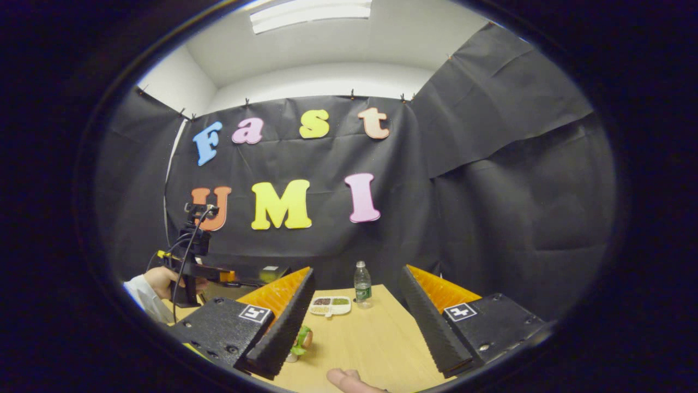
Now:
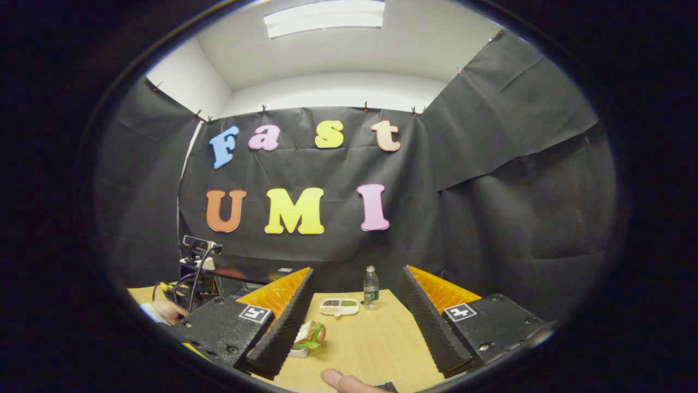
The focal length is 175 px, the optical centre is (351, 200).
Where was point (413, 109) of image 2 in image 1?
[402, 96]
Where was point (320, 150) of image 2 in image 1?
[305, 141]
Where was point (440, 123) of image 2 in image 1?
[431, 109]
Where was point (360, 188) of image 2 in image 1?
[348, 178]
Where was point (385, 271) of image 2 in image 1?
[377, 266]
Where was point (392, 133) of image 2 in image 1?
[381, 120]
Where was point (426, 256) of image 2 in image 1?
[421, 248]
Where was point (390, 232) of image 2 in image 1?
[381, 223]
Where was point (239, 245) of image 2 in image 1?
[226, 244]
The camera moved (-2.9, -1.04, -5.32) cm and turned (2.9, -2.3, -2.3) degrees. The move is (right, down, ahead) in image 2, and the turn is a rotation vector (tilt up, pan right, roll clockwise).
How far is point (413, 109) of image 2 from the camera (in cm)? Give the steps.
In image 1: (402, 96)
Lens distortion: too large to triangulate
Depth: about 126.4 cm
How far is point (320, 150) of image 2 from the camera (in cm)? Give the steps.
In image 1: (305, 141)
Lens distortion: too large to triangulate
Depth: about 111.8 cm
